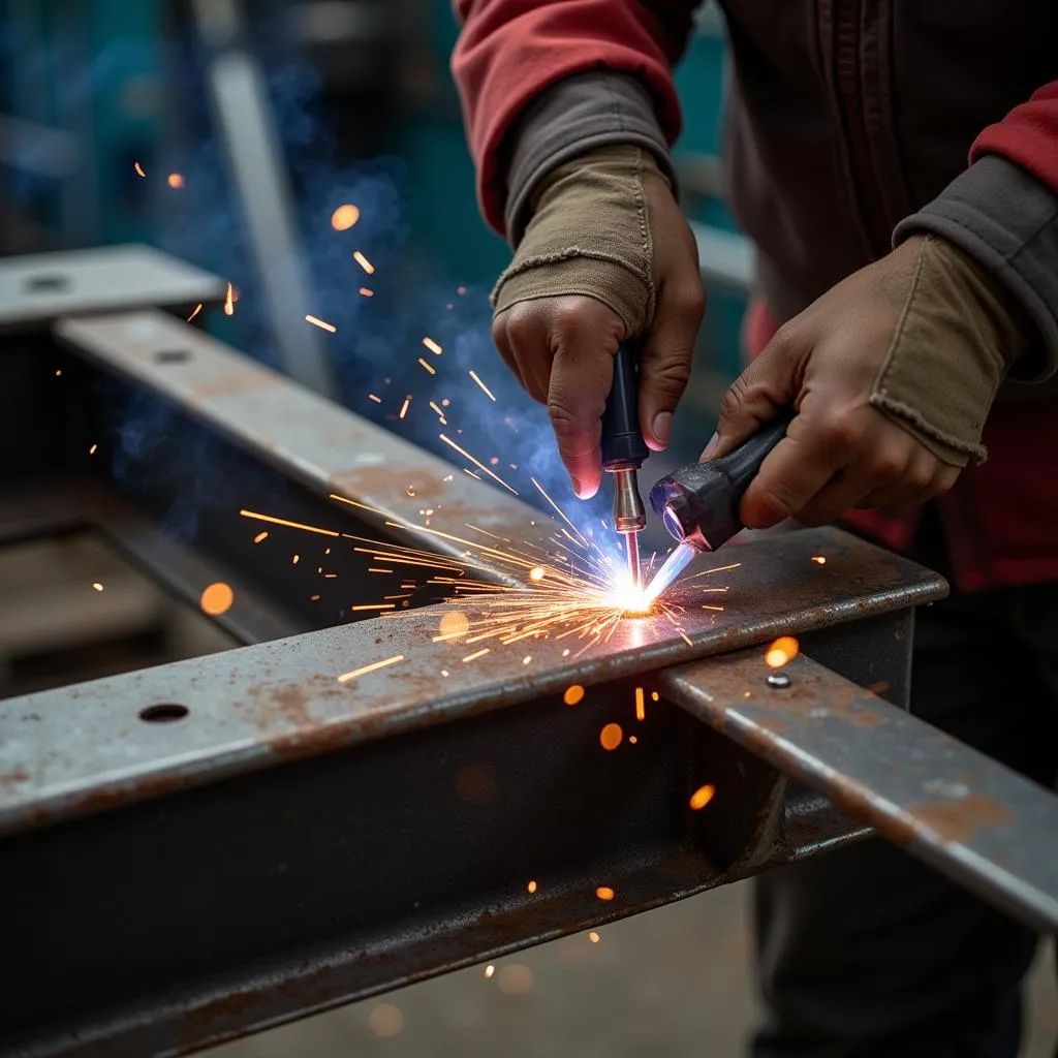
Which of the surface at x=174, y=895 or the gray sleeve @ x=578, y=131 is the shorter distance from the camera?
the surface at x=174, y=895
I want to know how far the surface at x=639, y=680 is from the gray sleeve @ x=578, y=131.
312 mm
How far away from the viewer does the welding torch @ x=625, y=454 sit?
1102 mm
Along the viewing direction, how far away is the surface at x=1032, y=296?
1034 mm
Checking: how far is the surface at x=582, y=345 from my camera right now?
1098 mm
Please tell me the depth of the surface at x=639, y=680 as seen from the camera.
1018 mm
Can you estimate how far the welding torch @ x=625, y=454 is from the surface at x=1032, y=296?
206 mm
